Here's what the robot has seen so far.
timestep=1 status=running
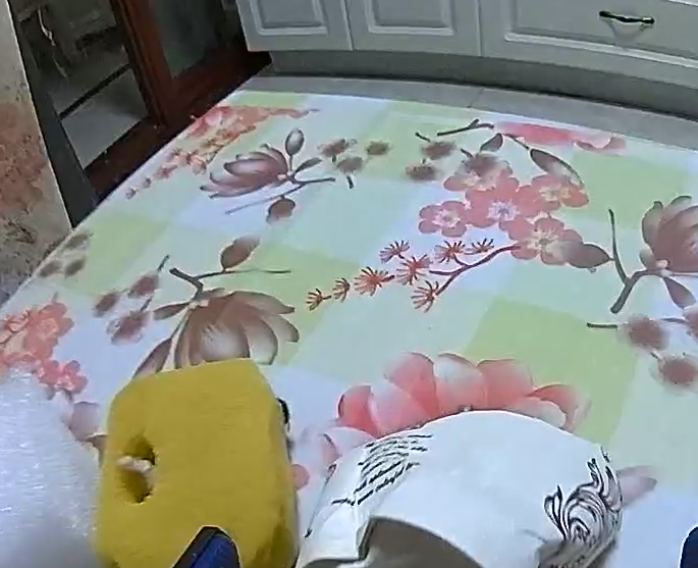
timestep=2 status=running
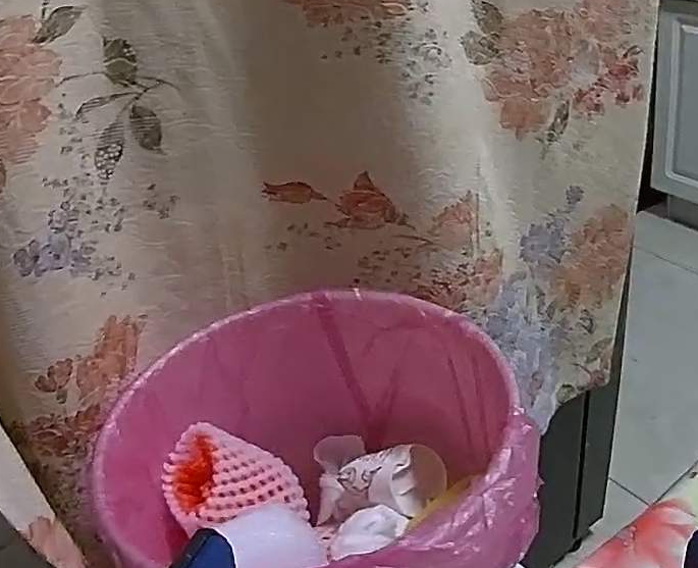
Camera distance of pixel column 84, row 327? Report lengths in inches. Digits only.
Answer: 13.6
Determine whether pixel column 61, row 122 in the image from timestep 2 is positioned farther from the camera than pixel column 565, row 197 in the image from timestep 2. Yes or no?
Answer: No
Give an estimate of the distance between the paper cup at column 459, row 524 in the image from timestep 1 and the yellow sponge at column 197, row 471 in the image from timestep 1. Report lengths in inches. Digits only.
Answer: 3.3
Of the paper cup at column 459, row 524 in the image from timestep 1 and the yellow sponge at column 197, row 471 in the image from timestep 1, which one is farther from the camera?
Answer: yellow sponge
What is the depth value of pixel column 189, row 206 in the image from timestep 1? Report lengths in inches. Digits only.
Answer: 12.5
